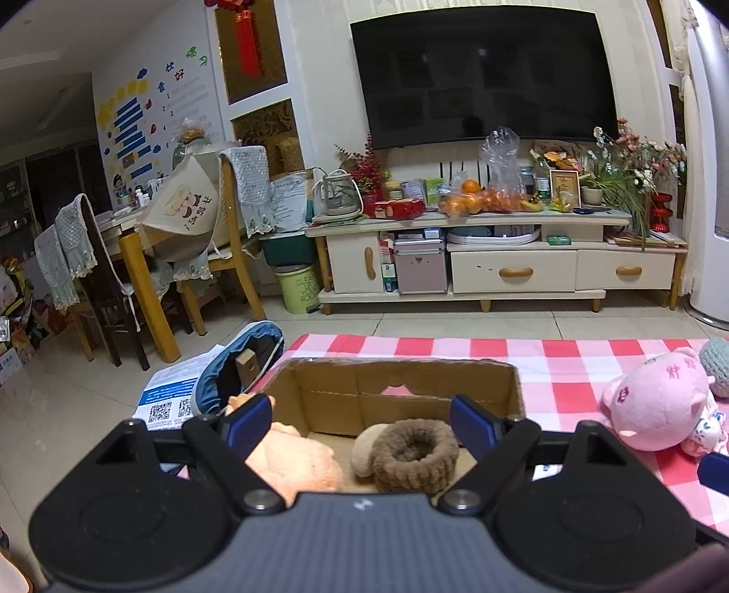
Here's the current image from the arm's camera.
From this vantage point, how far off is the cardboard box seen at 401,379 (cm)? Roughly is fine.
=> It's roughly 27 cm from the lens.
Can you tell me which is farther away, pixel 145,244 or pixel 622,393?
=> Looks like pixel 145,244.
Can the camera see the orange plush right now?
=> Yes.
distance camera the red-checked worktop seen at 565,365
Report lengths in cm. Roughly is fine.
=> 35 cm.
What distance is pixel 109,334 from the camera at (cm)? Roughly is fine.
=> The depth is 134 cm.
